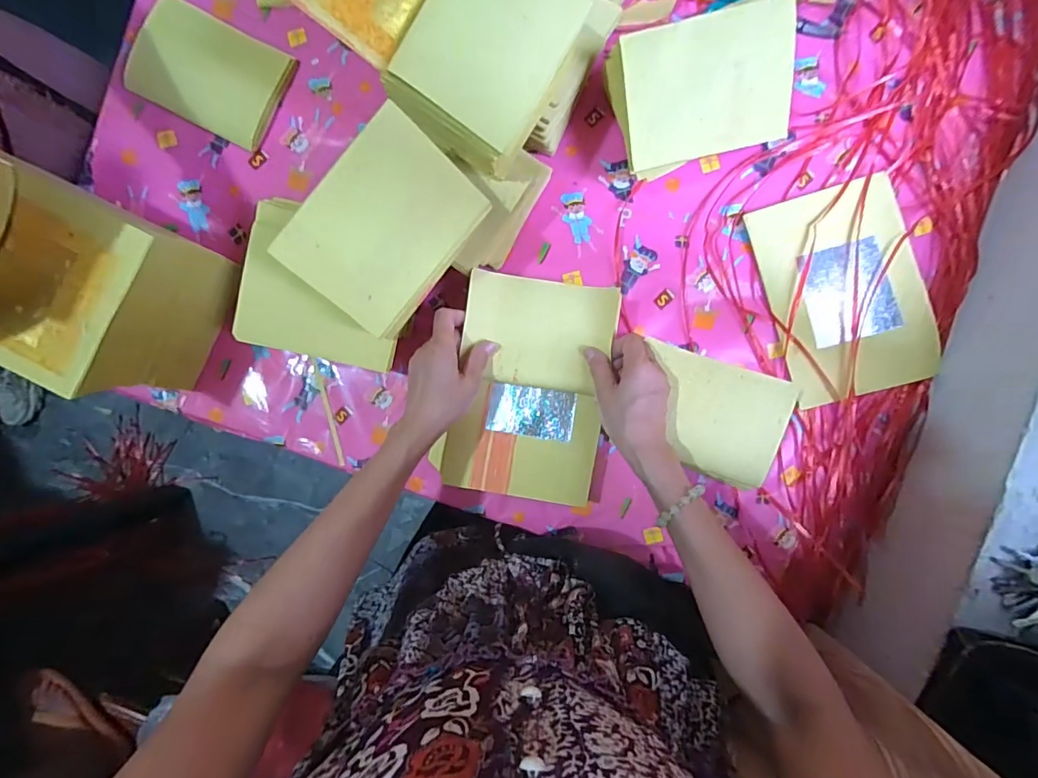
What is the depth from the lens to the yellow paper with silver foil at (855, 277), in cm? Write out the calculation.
Edge pixels: (818, 190), (880, 391)
True span across the view ≈ 23.7 cm
Span in the image = √((880 − 818)² + (391 − 190)²) = 210 px
Focal length ≈ 490 px
Depth = focal length × true span ÷ span in the image = 490 × 23.7 ÷ 210 = 55.3 cm
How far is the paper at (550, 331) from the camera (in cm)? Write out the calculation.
Edge pixels: (463, 324), (612, 344)
True span across the view ≈ 15.8 cm
Span in the image = √((612 − 463)² + (344 − 324)²) = 150 px
Depth = focal length × true span ÷ span in the image = 490 × 15.8 ÷ 150 = 51.6 cm
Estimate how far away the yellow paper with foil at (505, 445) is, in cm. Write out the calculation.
Edge pixels: (431, 452), (592, 479)
True span across the view ≈ 17.7 cm
Span in the image = √((592 − 431)² + (479 − 452)²) = 163 px
Depth = focal length × true span ÷ span in the image = 490 × 17.7 ÷ 163 = 53.2 cm
